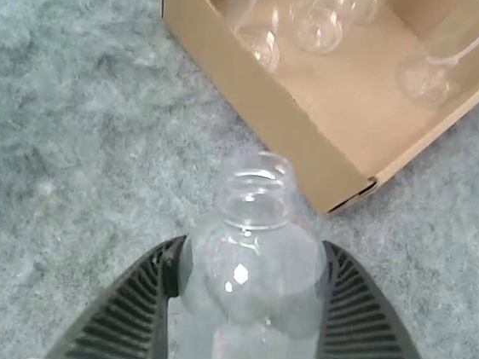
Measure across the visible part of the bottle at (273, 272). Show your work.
Real size ~ 4.7 cm
Edges: (179, 270), (326, 274)
Size in pixels = sqrt((326 - 179)**2 + (274 - 270)**2) = 147 px
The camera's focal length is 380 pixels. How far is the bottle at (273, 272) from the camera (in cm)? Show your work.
Depth = focal length * real size / size in pixels = 380 * 4.7 / 147 = 12.1 cm
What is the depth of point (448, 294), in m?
0.219
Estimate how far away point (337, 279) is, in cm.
11.2
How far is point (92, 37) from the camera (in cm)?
22.0
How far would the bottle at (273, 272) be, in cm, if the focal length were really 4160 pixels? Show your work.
Depth = focal length * real size / size in pixels = 4160 * 4.7 / 147 = 133.0 cm
